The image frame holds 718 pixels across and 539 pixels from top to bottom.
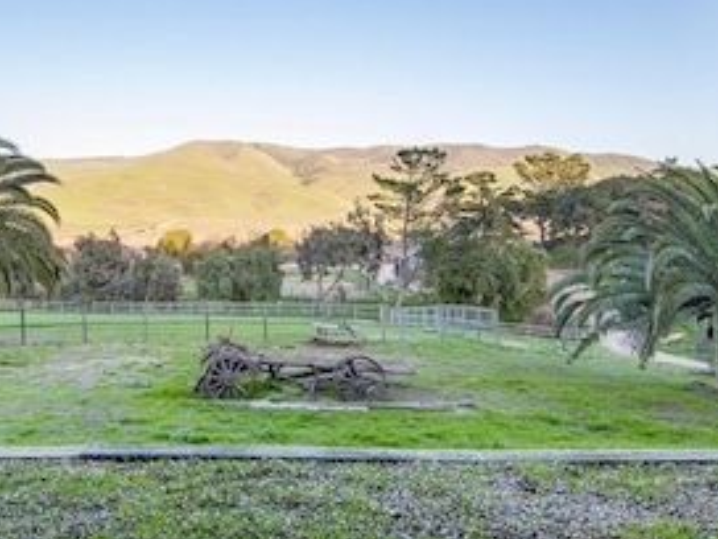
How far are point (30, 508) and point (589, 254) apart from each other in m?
6.00

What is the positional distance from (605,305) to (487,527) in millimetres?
4760

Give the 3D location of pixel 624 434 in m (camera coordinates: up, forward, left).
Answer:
(-1.25, 5.90, -2.02)

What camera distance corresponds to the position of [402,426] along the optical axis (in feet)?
19.9

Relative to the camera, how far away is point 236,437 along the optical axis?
5373 millimetres

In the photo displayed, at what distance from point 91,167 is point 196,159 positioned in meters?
4.62

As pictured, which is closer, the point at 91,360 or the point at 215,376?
the point at 215,376

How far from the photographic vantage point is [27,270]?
8886 mm

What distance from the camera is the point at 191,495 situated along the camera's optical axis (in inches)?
140

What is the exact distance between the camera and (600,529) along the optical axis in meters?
3.23

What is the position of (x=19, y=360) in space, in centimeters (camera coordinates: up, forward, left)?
(-123, 944, 466)

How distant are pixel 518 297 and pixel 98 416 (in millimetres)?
13384

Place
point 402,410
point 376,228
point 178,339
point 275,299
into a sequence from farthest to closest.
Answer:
1. point 376,228
2. point 275,299
3. point 178,339
4. point 402,410

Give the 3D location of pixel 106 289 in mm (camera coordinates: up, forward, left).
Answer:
(-422, 15817, 5800)

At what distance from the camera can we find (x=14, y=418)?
604 centimetres

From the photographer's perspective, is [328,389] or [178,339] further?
[178,339]

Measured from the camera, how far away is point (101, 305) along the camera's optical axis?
15.4 meters

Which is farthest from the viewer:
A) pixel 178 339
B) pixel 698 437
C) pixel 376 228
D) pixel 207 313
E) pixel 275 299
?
pixel 376 228

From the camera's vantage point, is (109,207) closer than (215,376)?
No

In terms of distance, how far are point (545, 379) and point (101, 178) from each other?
71.1ft

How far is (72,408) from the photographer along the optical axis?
657 centimetres

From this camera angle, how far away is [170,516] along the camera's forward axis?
323cm

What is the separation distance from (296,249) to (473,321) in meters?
6.86
